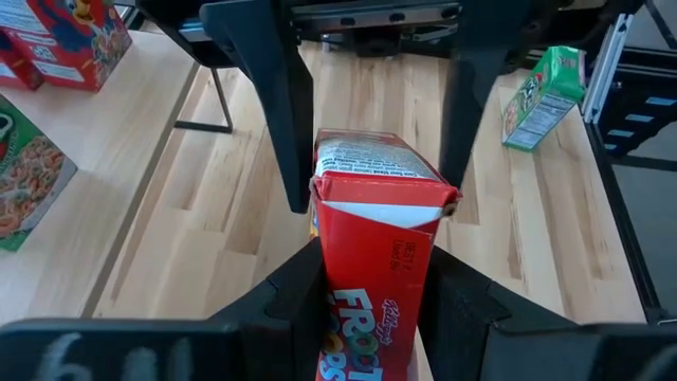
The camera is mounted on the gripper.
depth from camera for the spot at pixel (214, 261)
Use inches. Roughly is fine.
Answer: approximately 15 in
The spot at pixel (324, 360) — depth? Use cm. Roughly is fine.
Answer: approximately 9 cm
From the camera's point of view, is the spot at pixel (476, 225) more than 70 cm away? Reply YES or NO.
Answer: NO
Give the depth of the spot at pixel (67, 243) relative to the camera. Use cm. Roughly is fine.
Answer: approximately 24 cm
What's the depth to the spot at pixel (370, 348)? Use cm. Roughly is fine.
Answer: approximately 9 cm
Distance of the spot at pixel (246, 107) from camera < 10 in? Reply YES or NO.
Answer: NO
